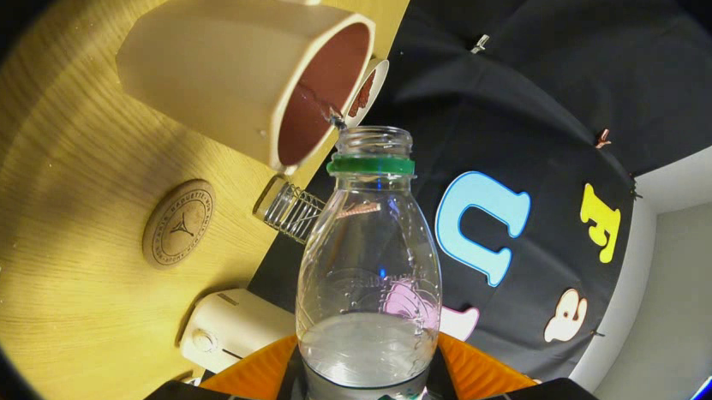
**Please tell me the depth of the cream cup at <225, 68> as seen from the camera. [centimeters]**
5.9 centimeters

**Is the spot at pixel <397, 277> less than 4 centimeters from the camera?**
nope

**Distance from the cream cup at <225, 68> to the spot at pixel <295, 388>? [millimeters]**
124 millimeters

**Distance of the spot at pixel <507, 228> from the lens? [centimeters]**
74.7 centimeters

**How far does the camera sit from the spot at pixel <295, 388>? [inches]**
3.3 inches

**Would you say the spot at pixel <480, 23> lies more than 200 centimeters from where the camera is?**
nope

